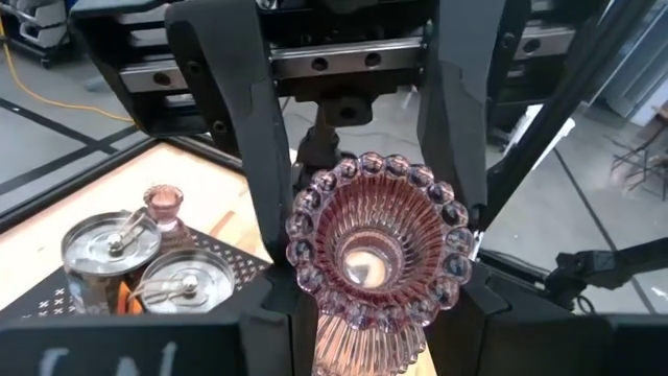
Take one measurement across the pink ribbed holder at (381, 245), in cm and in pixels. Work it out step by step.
Physical size ≈ 3.7 cm
Opposite edges: (299, 283), (473, 241)
Size in pixels = √((473 − 299)² + (283 − 241)²) = 179 px
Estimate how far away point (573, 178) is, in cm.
391.9
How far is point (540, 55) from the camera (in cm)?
13.1
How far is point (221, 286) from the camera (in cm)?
29.6
